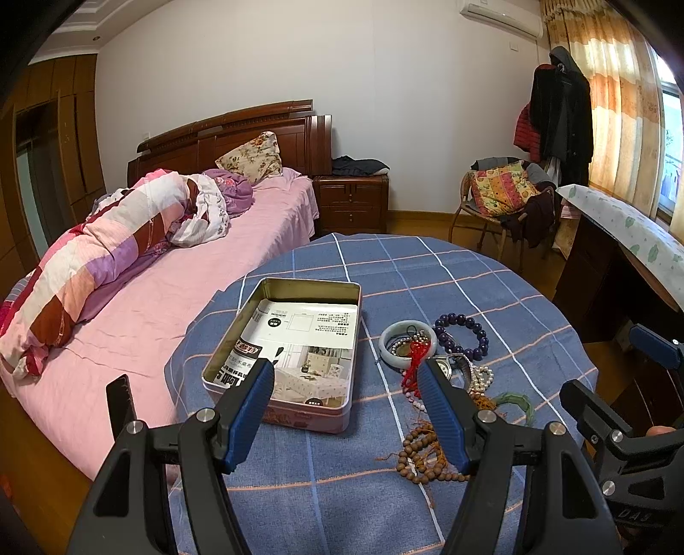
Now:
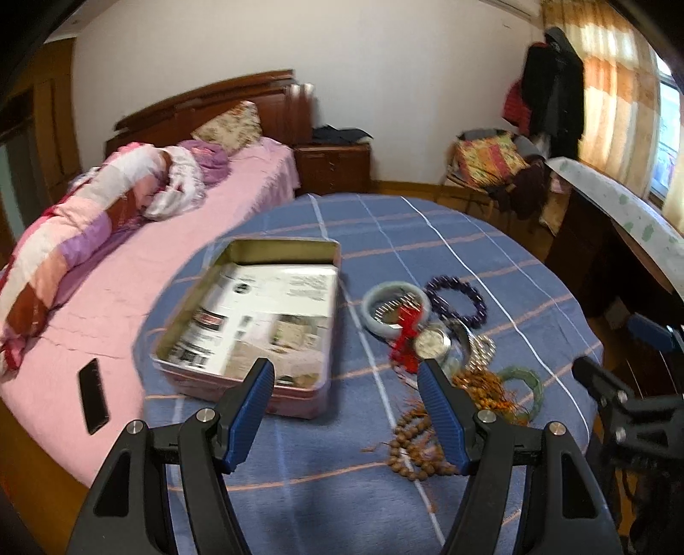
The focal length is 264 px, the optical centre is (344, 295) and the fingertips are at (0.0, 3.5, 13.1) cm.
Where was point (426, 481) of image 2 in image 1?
[427, 484]
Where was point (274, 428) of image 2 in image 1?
[305, 440]
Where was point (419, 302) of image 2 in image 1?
[428, 338]
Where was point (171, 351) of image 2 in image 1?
[216, 375]
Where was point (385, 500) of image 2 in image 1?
[393, 497]
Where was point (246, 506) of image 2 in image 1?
[279, 501]
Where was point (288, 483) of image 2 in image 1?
[316, 483]
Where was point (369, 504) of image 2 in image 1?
[380, 500]
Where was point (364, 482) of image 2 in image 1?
[377, 483]
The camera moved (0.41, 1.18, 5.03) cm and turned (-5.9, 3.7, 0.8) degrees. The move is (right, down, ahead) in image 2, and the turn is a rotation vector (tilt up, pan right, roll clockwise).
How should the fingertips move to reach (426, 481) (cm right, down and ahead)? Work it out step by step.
In image 1: (427, 484)
Lens distortion: too large to triangulate
Depth ≈ 15.0 cm
Right of the camera ≈ 5.9 cm
Down from the camera ≈ 13.6 cm
From the fingertips = (right, down, depth) − fingertips = (5.9, 13.6, 15.0) − (0.0, 3.5, 13.1) = (5.9, 10.1, 1.9) cm
Would the fingertips close on that exact spot? no
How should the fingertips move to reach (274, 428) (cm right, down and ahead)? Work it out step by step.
In image 1: (305, 440)
Lens distortion: too large to triangulate
Depth ≈ 18.4 cm
Right of the camera ≈ -5.6 cm
Down from the camera ≈ 10.5 cm
From the fingertips = (right, down, depth) − fingertips = (-5.6, 10.5, 18.4) − (0.0, 3.5, 13.1) = (-5.6, 7.0, 5.3) cm
Would the fingertips close on that exact spot? no
